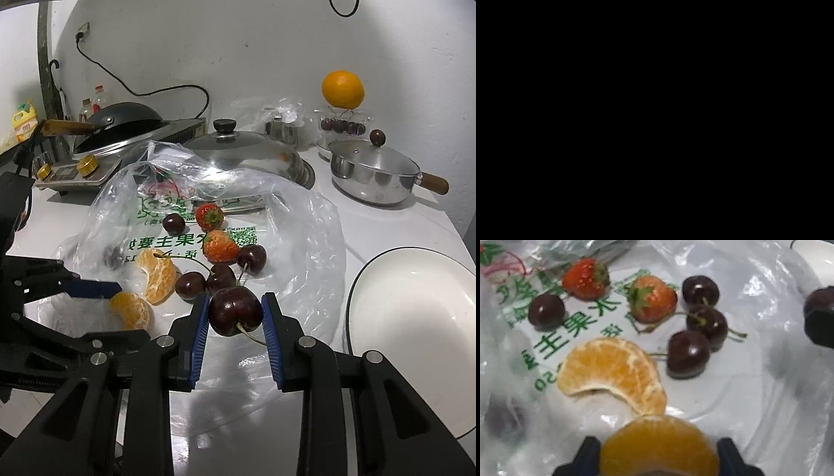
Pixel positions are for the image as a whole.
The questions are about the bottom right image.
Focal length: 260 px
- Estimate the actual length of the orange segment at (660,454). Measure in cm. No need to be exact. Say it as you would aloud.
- five centimetres
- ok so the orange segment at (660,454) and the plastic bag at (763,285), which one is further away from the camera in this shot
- the plastic bag
